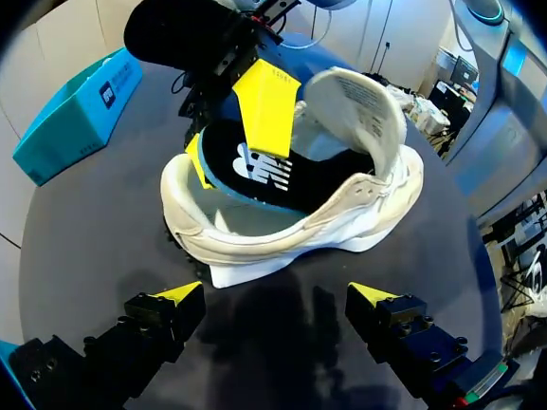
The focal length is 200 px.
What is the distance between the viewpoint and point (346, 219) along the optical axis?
0.419 feet

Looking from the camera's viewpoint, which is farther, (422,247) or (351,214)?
(422,247)

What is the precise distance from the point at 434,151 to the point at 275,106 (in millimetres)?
401

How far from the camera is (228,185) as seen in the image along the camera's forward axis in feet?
0.319

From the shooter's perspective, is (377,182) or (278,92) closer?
(278,92)

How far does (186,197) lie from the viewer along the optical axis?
10.4 centimetres

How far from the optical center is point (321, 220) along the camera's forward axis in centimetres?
11.8

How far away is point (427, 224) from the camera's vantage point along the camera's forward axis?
0.721 feet

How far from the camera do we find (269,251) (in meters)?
0.121

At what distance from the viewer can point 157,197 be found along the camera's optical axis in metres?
0.229

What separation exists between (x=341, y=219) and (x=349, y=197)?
1.8 cm

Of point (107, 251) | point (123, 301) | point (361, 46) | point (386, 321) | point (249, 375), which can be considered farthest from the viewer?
point (361, 46)

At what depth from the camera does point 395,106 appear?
3.02 inches

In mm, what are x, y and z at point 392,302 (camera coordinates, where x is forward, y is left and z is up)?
(66, -49, -40)

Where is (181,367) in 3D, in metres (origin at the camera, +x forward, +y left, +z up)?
(0.134, 0.093, -0.161)

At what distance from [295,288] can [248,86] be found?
17.3 centimetres

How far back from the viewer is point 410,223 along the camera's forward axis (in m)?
0.220

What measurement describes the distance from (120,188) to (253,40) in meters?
0.272

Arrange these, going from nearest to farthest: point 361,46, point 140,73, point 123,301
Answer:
point 123,301 < point 140,73 < point 361,46

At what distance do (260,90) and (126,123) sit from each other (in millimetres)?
410

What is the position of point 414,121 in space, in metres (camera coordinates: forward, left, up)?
(1.557, -1.447, 0.867)

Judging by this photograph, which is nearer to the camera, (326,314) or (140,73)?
(326,314)

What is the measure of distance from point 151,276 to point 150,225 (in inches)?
2.49
